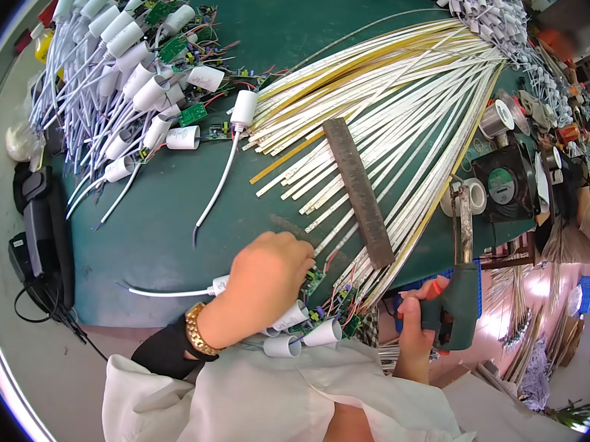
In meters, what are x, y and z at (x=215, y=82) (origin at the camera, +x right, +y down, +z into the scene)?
(-0.104, -0.175, 0.243)

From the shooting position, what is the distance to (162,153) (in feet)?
0.92

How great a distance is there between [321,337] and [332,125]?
10.63 inches

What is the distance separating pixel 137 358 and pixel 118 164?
0.27m

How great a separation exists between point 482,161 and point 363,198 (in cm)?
25.4

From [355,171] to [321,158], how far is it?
4.9 cm

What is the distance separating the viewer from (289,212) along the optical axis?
29.3 centimetres

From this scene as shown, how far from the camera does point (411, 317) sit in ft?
0.74

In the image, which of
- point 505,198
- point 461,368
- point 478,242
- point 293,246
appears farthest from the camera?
point 461,368

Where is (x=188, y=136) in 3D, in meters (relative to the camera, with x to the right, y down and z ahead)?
(-0.138, -0.108, 0.262)

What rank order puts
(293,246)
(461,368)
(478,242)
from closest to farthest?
(293,246)
(478,242)
(461,368)

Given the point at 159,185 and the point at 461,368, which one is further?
the point at 461,368

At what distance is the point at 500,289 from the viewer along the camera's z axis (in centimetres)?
116.4

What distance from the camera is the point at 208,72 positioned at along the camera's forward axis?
0.23m

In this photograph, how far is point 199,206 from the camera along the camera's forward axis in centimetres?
28.2

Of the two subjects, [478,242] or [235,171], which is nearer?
[235,171]

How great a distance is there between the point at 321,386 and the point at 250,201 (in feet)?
0.78

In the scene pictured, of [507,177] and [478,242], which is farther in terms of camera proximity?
[478,242]

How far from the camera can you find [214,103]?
0.29 meters

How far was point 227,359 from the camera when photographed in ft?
0.77

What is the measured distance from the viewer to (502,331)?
116.5 cm

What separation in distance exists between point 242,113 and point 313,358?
33.5 centimetres

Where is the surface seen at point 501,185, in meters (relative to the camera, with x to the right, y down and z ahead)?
(0.338, -0.056, 0.262)
